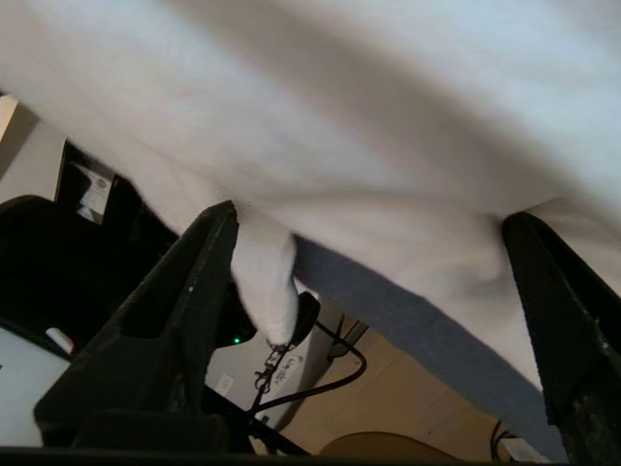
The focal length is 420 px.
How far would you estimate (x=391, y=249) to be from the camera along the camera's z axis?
11.3 cm

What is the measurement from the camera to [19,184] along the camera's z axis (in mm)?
621

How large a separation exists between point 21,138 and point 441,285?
66.0 cm

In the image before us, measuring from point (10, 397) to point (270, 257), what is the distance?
21.3 cm

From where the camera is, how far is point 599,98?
0.247 feet

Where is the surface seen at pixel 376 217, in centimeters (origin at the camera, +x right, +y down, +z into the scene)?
(1.8, -0.4, 11.0)

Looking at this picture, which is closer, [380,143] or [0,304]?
[380,143]

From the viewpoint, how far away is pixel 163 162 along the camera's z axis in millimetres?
132

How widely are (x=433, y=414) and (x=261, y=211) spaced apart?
1010 millimetres

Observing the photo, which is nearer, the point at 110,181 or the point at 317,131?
the point at 317,131

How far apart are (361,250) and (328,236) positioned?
0.010 m

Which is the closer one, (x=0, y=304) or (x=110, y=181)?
(x=0, y=304)

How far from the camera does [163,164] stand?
0.132 m

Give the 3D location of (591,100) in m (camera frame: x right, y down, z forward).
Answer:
(0.054, -0.025, 0.076)

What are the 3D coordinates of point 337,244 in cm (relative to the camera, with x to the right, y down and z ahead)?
(0.8, 0.3, 11.8)

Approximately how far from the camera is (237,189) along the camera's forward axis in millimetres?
119

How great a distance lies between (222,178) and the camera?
0.117 meters

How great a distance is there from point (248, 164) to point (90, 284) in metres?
0.290

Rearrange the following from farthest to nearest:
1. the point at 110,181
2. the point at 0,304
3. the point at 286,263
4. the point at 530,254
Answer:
1. the point at 110,181
2. the point at 0,304
3. the point at 286,263
4. the point at 530,254

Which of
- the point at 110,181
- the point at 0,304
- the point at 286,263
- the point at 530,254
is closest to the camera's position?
the point at 530,254

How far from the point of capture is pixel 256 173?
11.1cm

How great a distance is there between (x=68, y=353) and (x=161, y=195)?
7.23 inches

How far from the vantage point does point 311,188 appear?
0.360ft
